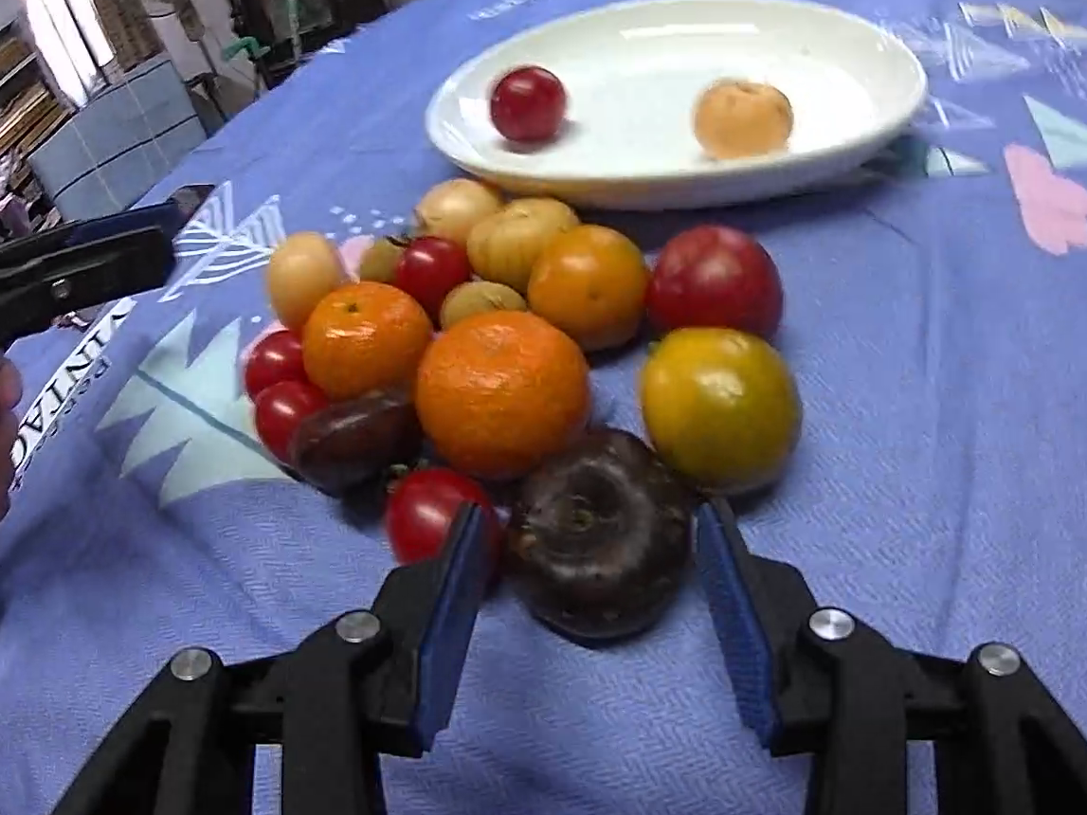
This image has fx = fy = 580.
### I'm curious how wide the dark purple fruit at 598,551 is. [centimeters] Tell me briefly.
Edge to edge, the dark purple fruit at 598,551 spans 4.6cm.

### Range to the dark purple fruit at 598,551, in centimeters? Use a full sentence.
In camera coordinates, the dark purple fruit at 598,551 has a depth of 12.2cm.

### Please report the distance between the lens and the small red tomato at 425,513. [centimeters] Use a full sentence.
Relative to the camera, the small red tomato at 425,513 sits at a depth of 13.1cm.

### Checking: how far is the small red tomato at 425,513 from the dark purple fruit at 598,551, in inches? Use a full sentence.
As the crow flies, the small red tomato at 425,513 to the dark purple fruit at 598,551 is 1.7in.

